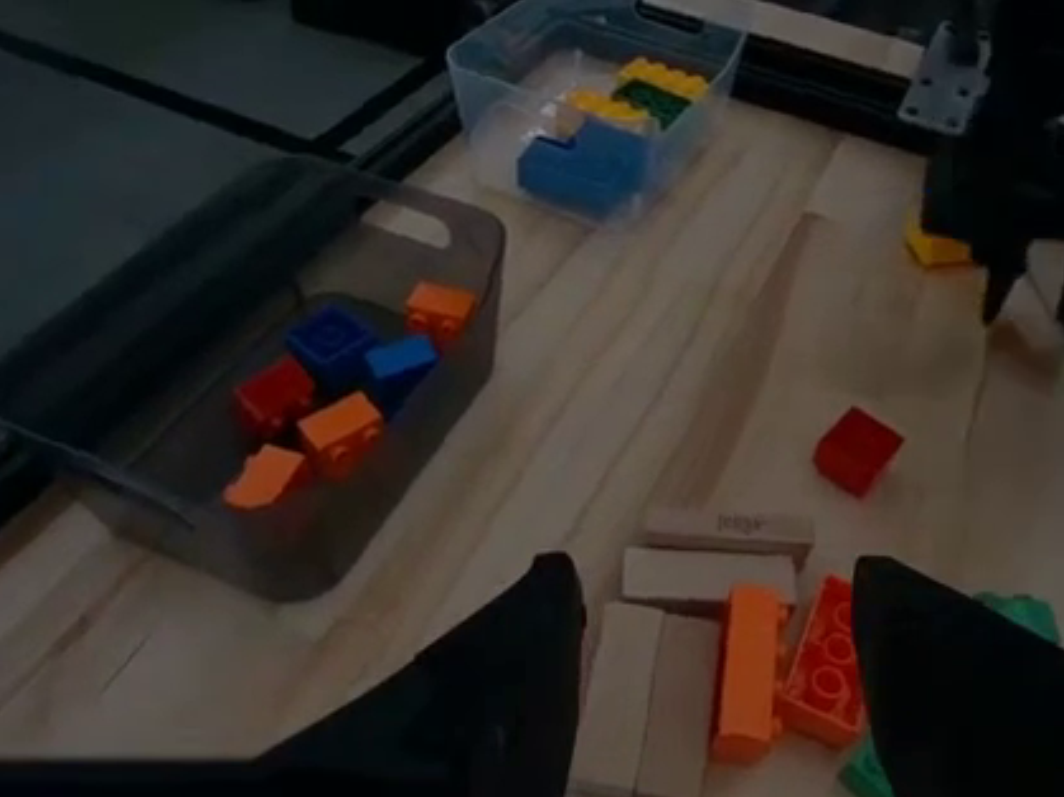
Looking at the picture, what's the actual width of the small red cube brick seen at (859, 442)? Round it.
3 centimetres.

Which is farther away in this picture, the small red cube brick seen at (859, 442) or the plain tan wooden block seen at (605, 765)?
The small red cube brick.

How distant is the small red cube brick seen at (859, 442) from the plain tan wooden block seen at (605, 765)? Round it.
20 centimetres.

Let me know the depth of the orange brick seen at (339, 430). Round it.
36 centimetres.

